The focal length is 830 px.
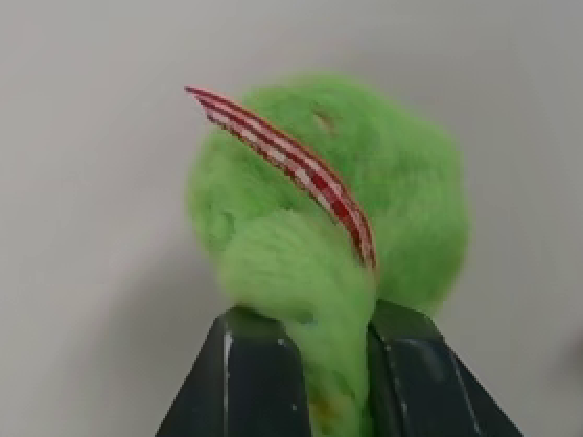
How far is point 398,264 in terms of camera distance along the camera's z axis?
0.339 feet

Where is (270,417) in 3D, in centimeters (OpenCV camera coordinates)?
(-0.2, 1.7, 7.1)

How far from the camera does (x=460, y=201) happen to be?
0.356 ft

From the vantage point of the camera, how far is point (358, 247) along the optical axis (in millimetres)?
98

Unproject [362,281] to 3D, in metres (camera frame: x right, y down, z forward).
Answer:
(0.008, 0.007, 0.094)

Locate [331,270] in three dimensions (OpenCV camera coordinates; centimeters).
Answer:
(0.4, 0.6, 9.1)

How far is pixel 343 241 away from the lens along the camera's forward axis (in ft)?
0.322

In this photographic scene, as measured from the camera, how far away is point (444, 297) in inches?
4.37

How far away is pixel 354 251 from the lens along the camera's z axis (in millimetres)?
98

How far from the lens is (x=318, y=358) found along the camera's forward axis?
81 mm

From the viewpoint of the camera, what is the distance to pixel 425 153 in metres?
0.109

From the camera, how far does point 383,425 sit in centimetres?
7.4
